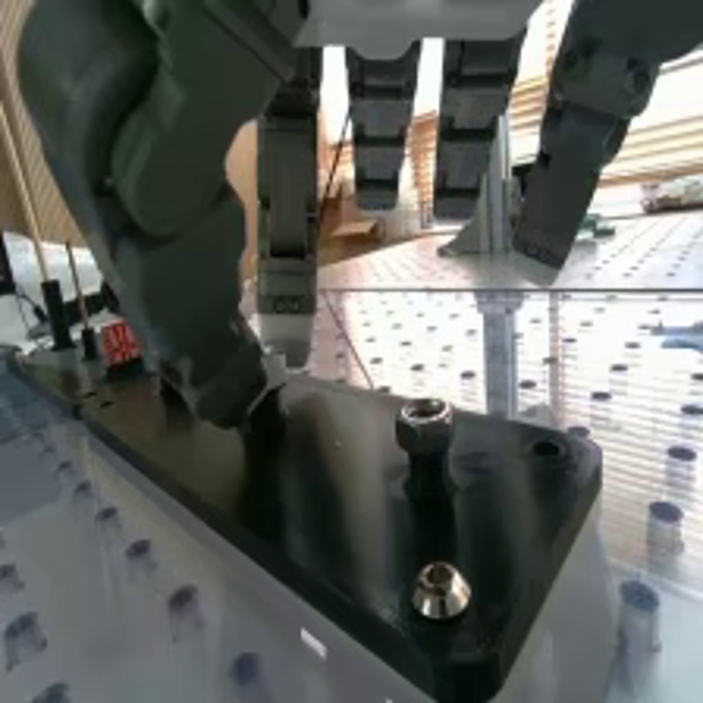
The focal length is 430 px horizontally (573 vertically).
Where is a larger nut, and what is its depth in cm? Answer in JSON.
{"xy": [422, 425], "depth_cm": 9.4}
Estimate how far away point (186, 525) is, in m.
0.115
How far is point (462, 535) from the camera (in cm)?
8.6
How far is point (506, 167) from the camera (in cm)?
48.0
